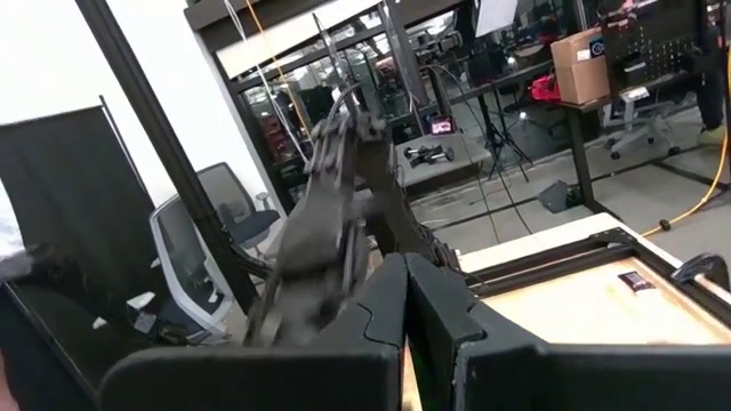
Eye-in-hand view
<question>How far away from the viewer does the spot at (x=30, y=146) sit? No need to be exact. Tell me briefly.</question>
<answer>Looks like 1.9 m.</answer>
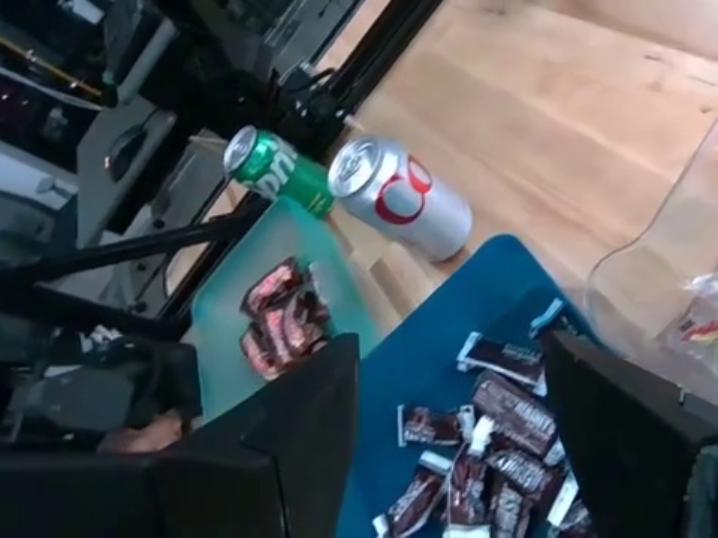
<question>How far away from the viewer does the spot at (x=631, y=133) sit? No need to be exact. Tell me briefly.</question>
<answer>Looks like 0.3 m.</answer>
